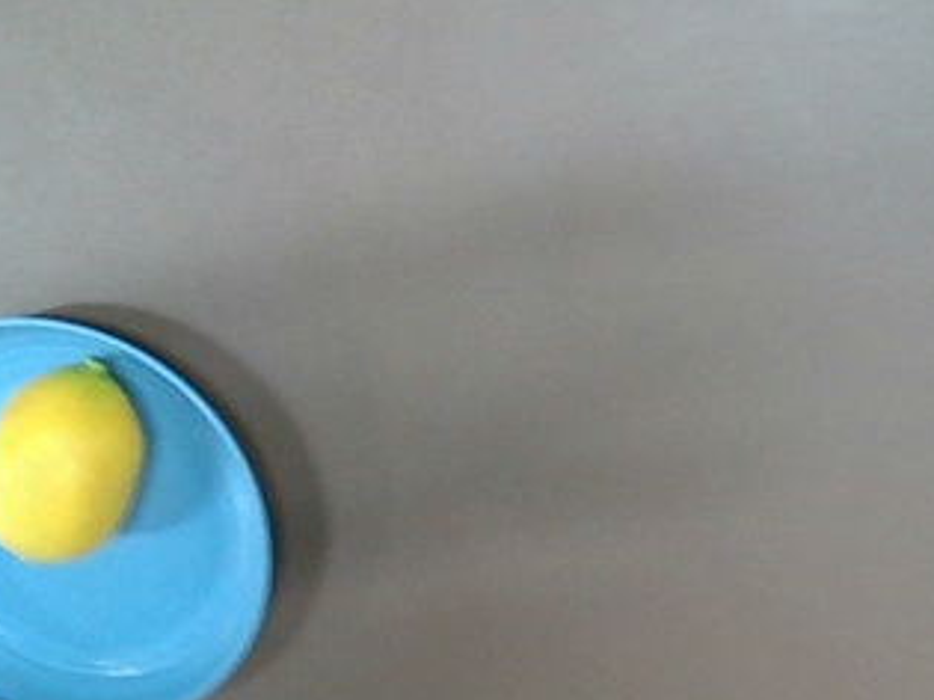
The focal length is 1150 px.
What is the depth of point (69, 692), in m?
0.554
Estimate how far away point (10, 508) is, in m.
0.476
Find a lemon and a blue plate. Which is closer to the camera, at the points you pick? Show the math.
Lemon: pixel (63, 458), depth ≈ 47.2 cm
Blue plate: pixel (123, 636), depth ≈ 55.1 cm
Depths: 47.2 < 55.1
Answer: lemon
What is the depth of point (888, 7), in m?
0.453
